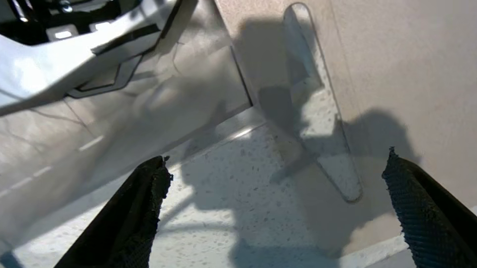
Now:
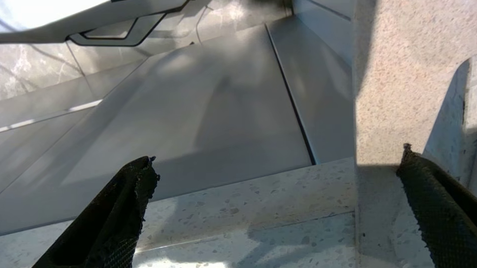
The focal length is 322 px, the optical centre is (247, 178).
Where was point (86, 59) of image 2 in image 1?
[85, 112]
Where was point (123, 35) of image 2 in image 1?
[111, 82]
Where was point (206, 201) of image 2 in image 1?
[177, 150]
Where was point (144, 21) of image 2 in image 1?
[126, 66]
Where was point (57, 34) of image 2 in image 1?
[57, 93]
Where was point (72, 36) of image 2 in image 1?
[69, 92]
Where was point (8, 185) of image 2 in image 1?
[41, 206]
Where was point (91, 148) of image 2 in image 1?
[99, 165]
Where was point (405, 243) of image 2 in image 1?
[308, 138]
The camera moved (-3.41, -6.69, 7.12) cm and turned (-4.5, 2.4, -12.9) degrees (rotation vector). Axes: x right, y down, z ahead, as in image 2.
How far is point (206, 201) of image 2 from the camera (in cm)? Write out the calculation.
Match in image 1: (177, 150)
Lens distortion: small
With the camera's turn undone = (177, 150) rotated by (4.5, -2.4, 12.9) degrees = (173, 107)
Disparity in y = 107 - 201 = -94 px
Pixels from centre = 107 - 178 = -71 px
Depth = (focal length * move down - pixels from centre * move ahead) / disparity = (322 * (-6.69) - (-71) * 7.12) / (-94) = (-2154.18 - (-505.52)) / (-94) = -1648.66 / (-94) = 17.5 cm
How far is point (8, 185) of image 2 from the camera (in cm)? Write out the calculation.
Match in image 1: (41, 206)
Lens distortion: small
With the camera's turn undone = (41, 206) rotated by (4.5, -2.4, 12.9) degrees = (23, 132)
Disparity in y = 132 - 185 = -53 px
Pixels from centre = 132 - 178 = -46 px
Depth = (focal length * move down - pixels from centre * move ahead) / disparity = (322 * (-6.69) - (-46) * 7.12) / (-53) = (-2154.18 - (-327.52)) / (-53) = -1826.66 / (-53) = 34.5 cm
